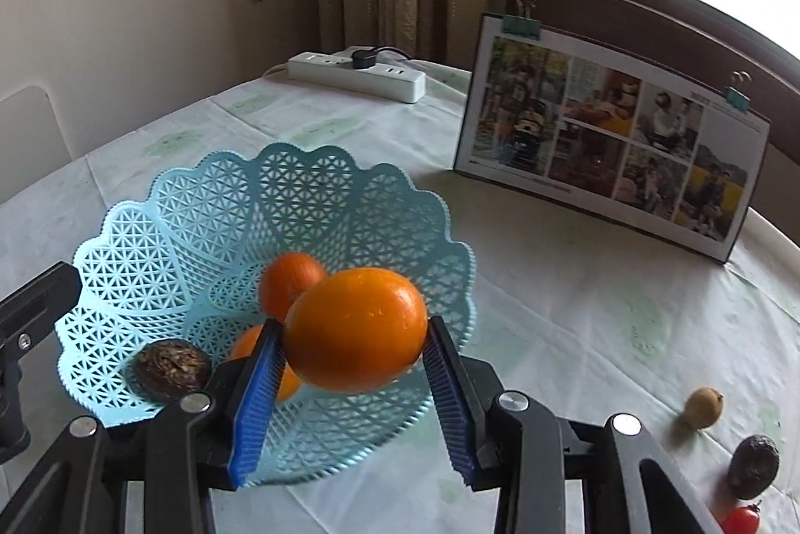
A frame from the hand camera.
Q1. Which is it for the large orange @ (356, 331) to reach the light-blue lattice basket @ (175, 262): farther from the camera, or closer to it?
A1. farther

Q2. Using the white power strip as the baseline, is the large orange @ (356, 331) farther from the camera or closer to it?
A2. closer

Q3. Which way across the photo must the dark fruit @ (172, 369) be dragged so that it reaches the white power strip? Answer right or left.
A3. right

Q4. Horizontal direction for moving the large orange @ (356, 331) to the dark fruit @ (172, 369)? (left/right)
A4. left

Q5. In the picture, is the white power strip further left or further right than the light-blue lattice basket @ (175, 262)?
A5. right

Q6. For moving the white power strip to the dark fruit @ (172, 369), state the direction in the image: up or down.
A6. down

Q7. From this view, does the large orange @ (356, 331) appear narrower than 6.6cm?
A7. yes

